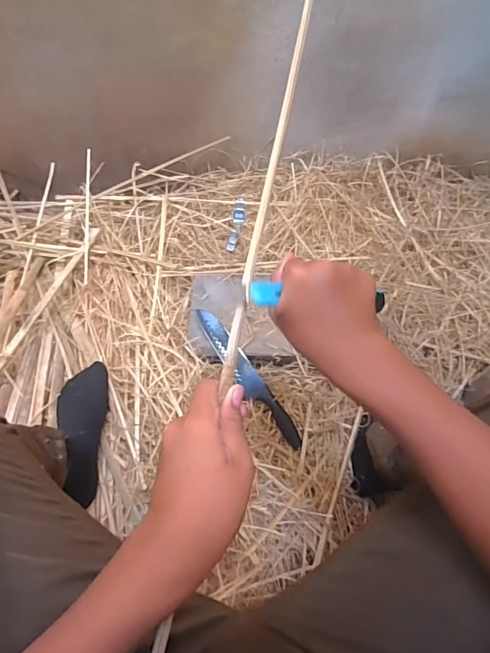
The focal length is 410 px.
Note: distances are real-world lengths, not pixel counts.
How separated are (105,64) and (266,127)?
1.236 ft

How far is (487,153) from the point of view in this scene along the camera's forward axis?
3.327 feet

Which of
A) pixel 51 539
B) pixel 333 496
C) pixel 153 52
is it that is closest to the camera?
pixel 51 539

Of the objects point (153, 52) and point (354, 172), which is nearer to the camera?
point (153, 52)

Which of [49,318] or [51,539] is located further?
[49,318]

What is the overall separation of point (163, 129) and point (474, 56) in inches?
27.24

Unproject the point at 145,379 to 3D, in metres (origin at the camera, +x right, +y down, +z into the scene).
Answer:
(-0.196, 0.101, 0.804)

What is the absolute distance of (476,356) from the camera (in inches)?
33.22

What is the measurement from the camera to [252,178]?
3.334ft

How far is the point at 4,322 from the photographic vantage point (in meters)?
0.77

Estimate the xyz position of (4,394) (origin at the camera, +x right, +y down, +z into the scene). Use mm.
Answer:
(-459, 127, 773)

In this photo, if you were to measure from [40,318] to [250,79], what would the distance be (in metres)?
0.69

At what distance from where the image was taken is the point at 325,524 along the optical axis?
68.4 centimetres

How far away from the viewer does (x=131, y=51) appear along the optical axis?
79.4cm

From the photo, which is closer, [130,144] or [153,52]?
[153,52]

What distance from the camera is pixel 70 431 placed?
2.342 feet

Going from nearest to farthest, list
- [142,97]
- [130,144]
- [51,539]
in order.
[51,539], [142,97], [130,144]

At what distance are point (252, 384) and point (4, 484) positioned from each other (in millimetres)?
476

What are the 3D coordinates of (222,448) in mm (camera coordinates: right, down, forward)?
(-17, 87, 308)

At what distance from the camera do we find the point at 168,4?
0.72m

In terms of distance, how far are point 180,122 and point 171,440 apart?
868 millimetres

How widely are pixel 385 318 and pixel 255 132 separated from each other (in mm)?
524

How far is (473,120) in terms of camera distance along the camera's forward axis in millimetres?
949
